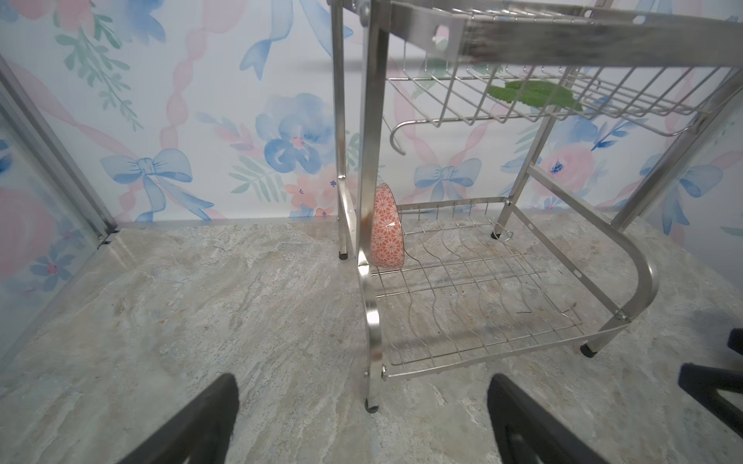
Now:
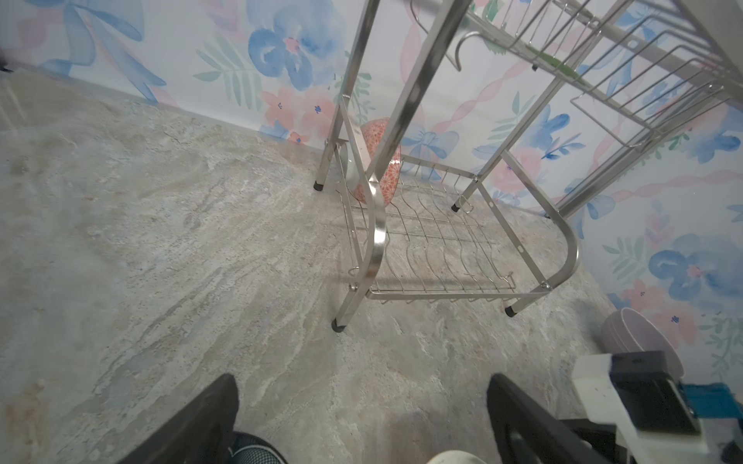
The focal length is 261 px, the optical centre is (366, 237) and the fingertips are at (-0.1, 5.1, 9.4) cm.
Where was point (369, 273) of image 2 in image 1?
[374, 356]
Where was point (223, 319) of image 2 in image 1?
[262, 415]
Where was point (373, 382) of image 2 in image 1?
out of view
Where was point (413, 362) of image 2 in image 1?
[461, 439]
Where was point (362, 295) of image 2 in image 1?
[377, 378]
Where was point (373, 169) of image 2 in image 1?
[357, 255]
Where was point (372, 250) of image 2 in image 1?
[369, 333]
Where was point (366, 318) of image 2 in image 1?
[402, 391]
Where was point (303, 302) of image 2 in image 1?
[334, 384]
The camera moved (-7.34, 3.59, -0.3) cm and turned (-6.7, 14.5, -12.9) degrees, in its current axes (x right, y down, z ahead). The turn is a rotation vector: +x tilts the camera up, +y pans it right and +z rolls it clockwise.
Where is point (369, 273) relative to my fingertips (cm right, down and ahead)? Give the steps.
In image 1: (374, 356)
Lens distortion: small
Without the rotation = (374, 356) rotated by (6.7, -14.5, 12.9) degrees = (285, 316)
Disparity in x = 285 − 369 = -84 px
Pixels from centre = 285 − 366 = -81 px
Depth = (focal length × move right − pixels from centre × move ahead) ÷ disparity = (261 × (-7.34) − (-81) × (-0.3)) ÷ (-84) = (-1915.74 − 24.3) ÷ (-84) = -1940.04 ÷ (-84) = 23.1 cm
Right of the camera ≈ 0.3 cm
Down from the camera ≈ 3.0 cm
Offset = (right, down, depth) − fingertips = (0.3, 3.0, 23.1) − (-0.1, 5.1, 9.4) = (0.4, -2.1, 13.7) cm
Is that point where the fingertips would close? no
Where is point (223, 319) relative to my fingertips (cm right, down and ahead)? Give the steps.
In image 1: (262, 415)
Lens distortion: small
Without the rotation = (262, 415) rotated by (6.7, -14.5, 12.9) degrees = (146, 361)
Disparity in x = 146 − 223 = -77 px
Pixels from centre = 146 − 366 = -220 px
Depth = (focal length × move right − pixels from centre × move ahead) ÷ disparity = (261 × (-7.34) − (-220) × (-0.3)) ÷ (-77) = (-1915.74 − 66) ÷ (-77) = -1981.74 ÷ (-77) = 25.7 cm
Right of the camera ≈ -14.0 cm
Down from the camera ≈ 7.5 cm
Offset = (right, down, depth) − fingertips = (-14.0, 7.5, 25.7) − (-0.1, 5.1, 9.4) = (-13.9, 2.4, 16.3) cm
Is that point where the fingertips would close? no
